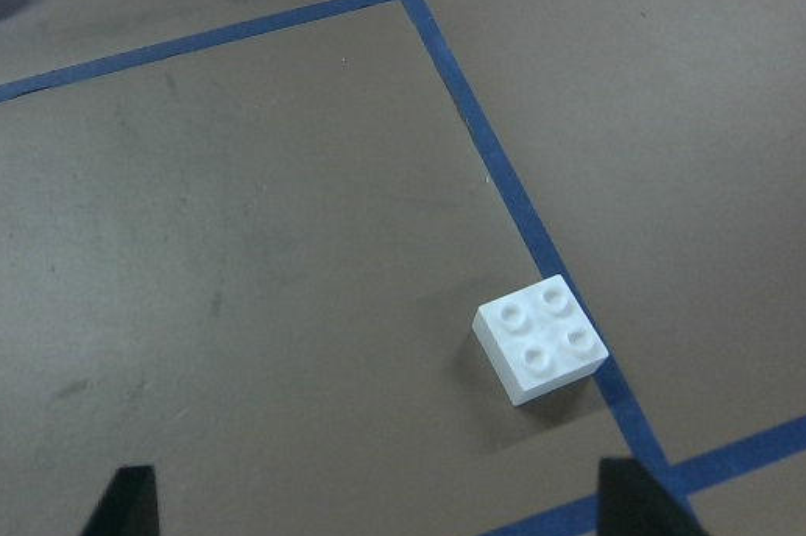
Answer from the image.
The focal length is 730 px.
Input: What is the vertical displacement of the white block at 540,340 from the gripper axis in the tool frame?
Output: up by 0.9 centimetres
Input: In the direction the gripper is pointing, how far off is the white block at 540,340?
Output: 8.1 centimetres
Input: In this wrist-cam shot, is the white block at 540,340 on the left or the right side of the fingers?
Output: right
